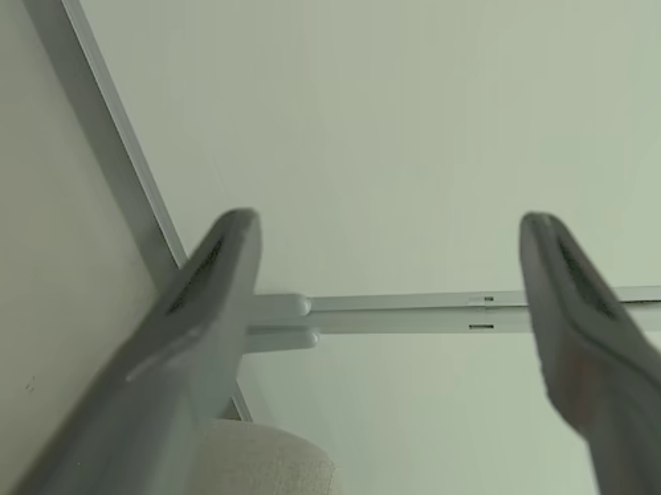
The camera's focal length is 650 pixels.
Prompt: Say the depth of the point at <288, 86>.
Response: The camera is 69.2 centimetres from the point at <288, 86>.

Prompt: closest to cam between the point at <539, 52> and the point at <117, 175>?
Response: Should be the point at <539, 52>.

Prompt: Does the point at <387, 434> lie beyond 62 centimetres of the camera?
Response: yes

